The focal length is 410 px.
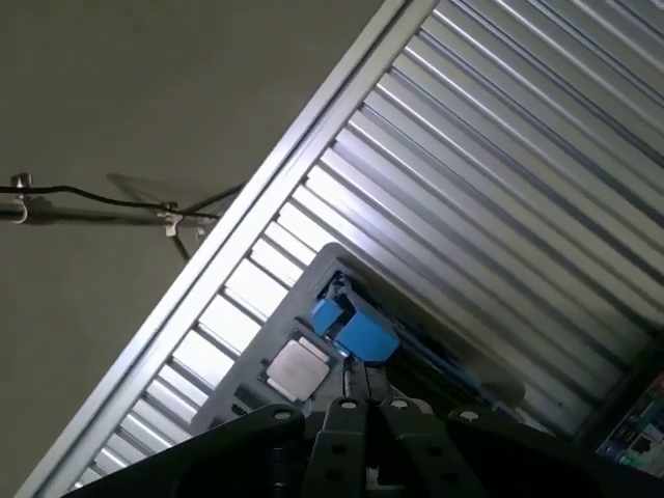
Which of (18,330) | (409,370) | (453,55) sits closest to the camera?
(409,370)

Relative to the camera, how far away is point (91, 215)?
3.854ft

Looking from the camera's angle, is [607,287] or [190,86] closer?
[607,287]

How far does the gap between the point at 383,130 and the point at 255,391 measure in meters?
0.25

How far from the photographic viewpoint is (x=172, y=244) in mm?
1171

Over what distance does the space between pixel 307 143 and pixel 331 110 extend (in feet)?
0.12

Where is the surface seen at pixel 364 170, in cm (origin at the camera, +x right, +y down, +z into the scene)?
(2.9, -7.3, 35.6)

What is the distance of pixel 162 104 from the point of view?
3.791 feet

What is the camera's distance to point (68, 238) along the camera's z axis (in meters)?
1.18

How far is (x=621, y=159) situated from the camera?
0.35 meters

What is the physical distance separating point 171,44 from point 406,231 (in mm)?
1111

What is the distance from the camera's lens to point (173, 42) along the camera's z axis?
1153mm

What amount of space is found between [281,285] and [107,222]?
1022 mm

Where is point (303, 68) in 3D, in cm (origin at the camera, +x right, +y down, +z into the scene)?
(-7.8, -51.8, 114.2)

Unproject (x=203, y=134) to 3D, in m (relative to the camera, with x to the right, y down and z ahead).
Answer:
(-0.359, -0.339, 1.152)

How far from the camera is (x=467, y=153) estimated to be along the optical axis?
0.35 metres

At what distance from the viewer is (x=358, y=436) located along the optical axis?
0.332 feet

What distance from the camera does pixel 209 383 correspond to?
360 millimetres

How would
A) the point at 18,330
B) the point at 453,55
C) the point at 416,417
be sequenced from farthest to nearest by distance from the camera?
the point at 18,330 > the point at 453,55 > the point at 416,417

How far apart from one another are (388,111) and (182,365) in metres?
0.29

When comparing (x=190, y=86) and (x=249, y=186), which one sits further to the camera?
(x=190, y=86)

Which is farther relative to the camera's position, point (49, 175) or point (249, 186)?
point (49, 175)

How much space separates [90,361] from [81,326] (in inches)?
4.23
